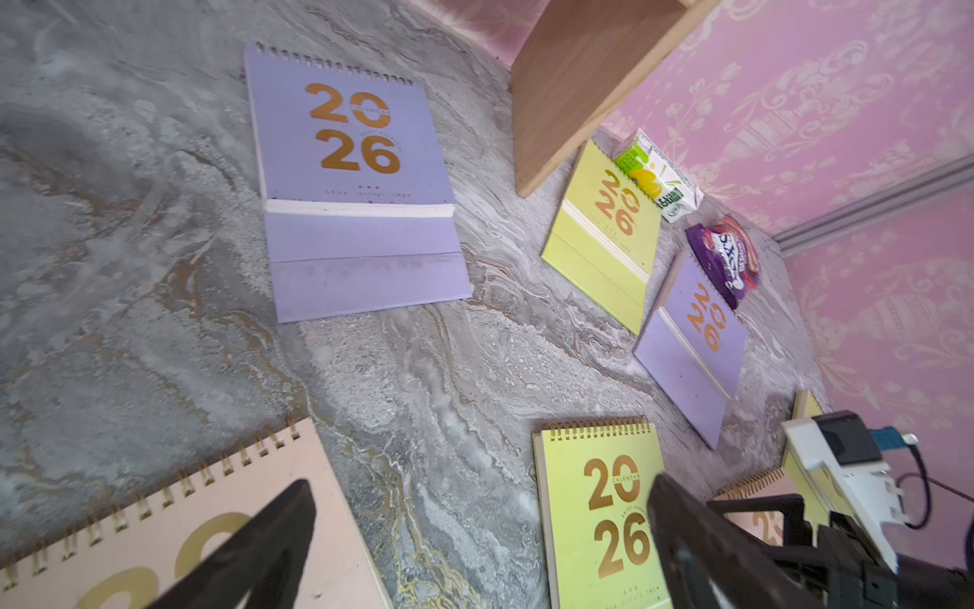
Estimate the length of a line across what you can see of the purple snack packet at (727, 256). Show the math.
Actual size: about 11.7 cm
Edge pixels: (710, 227), (749, 292)
Size in the image = sqrt((749 - 710)^2 + (292 - 227)^2) = 76 px
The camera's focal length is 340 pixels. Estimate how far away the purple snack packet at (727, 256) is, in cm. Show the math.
Depth = focal length * actual size / size in the image = 340 * 11.7 / 76 = 52.3 cm
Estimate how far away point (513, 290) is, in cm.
33.5
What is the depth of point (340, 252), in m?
0.26
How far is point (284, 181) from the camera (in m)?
0.24
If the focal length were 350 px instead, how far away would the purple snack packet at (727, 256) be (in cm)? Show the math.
Depth = focal length * actual size / size in the image = 350 * 11.7 / 76 = 53.9 cm
